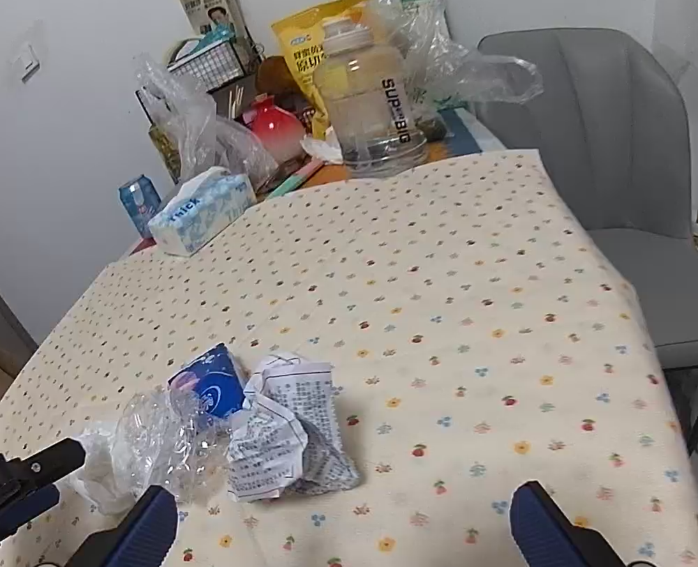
- Can you tell how far pixel 601,104 is from the camera (m)? Leave out the unit.
= 0.757
- Length of the straight line joining the crumpled paper at pixel 287,431 and pixel 469,326 (m)? Leave out the unit.
= 0.149
- How far off is the crumpled paper at pixel 287,431 from whoever took this picture (m)? Leave out the unit.
= 0.179
- i need the depth for pixel 353,298
In m, please. Leave out the unit.
= 0.345
- Estimate depth: pixel 306,289. In m, please. Leave out the unit.
= 0.380
- I'd like the distance from the camera to pixel 469,326. In m, please. Leave out the unit.
= 0.276
- Estimate depth: pixel 313,12. In m, please. Leave out the unit.
= 0.669
